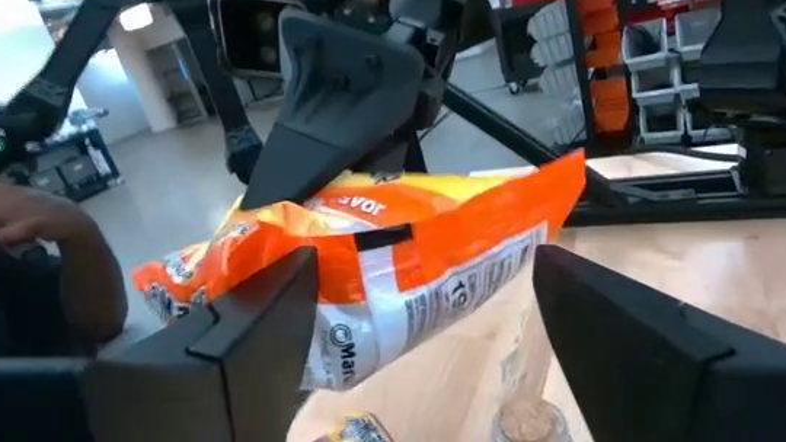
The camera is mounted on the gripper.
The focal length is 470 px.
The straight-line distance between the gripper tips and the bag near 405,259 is 0.5 cm.
